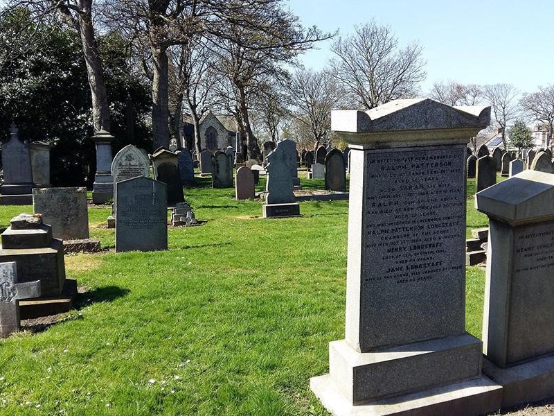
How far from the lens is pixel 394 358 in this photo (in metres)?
3.45

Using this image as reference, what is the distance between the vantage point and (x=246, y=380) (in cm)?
396

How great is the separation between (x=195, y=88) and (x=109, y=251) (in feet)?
114

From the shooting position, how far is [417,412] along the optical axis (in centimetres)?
341

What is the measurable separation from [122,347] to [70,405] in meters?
1.01

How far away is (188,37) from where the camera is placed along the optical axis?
15826mm

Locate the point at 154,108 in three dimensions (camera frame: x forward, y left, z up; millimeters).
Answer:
(21177, 5452, 4432)

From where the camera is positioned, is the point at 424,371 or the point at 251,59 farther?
the point at 251,59

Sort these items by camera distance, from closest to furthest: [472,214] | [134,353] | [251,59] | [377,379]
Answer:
1. [377,379]
2. [134,353]
3. [472,214]
4. [251,59]

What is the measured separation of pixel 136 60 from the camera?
29.9 metres

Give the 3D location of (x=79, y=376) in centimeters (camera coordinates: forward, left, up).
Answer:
(405, 169, -144)

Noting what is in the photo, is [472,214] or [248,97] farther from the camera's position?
[248,97]

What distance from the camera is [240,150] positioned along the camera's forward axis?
39.2m

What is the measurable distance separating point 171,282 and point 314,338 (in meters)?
2.60

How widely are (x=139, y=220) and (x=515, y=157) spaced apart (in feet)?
96.0

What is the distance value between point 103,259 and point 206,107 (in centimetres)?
3822

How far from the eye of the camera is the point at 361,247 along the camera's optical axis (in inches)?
133

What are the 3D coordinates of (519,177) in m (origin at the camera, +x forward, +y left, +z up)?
(3.90, -1.95, 0.24)

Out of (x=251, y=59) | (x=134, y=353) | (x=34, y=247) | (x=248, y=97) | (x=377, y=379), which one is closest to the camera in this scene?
(x=377, y=379)

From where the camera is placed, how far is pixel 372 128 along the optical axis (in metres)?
3.16

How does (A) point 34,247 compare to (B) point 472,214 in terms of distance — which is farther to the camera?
(B) point 472,214

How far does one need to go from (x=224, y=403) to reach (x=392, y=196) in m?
2.01

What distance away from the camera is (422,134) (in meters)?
3.37
